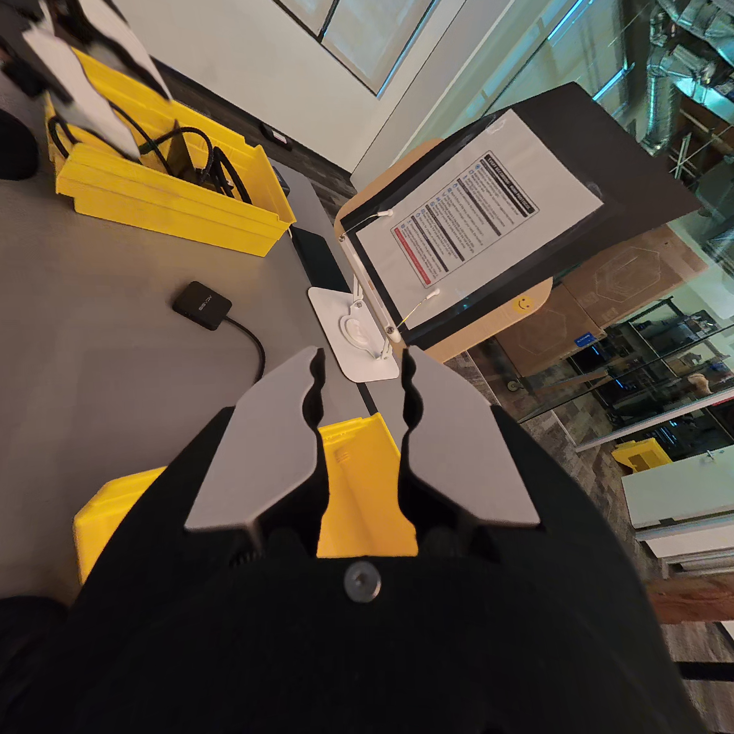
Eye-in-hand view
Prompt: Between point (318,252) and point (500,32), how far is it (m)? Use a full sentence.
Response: The real-world distance between point (500,32) and point (318,252) is approximately 3.509 m.

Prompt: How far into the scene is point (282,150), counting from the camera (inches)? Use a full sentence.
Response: The distance from the camera to point (282,150) is 109.2 in.

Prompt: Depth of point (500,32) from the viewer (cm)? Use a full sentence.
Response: In this image, the depth of point (500,32) is roughly 266.8 cm.

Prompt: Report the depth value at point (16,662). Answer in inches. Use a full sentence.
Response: Measured from the camera, point (16,662) is 7.6 in away.

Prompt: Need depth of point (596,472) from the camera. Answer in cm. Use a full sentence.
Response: Point (596,472) has a depth from the camera of 344.5 cm.

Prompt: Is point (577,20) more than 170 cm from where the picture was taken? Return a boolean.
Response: True

